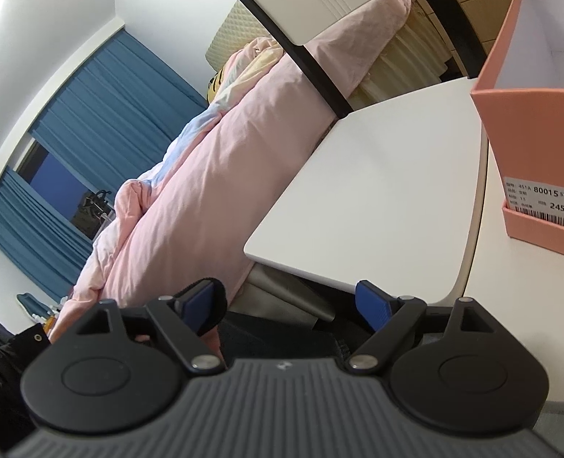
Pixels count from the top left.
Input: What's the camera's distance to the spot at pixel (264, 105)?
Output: 21.2 in
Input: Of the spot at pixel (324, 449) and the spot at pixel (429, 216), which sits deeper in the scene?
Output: the spot at pixel (429, 216)
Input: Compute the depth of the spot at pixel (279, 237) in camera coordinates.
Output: 16.7 in
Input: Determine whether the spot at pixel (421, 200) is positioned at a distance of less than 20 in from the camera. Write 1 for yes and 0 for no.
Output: 1
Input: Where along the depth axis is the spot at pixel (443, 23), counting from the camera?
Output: 10.2 in
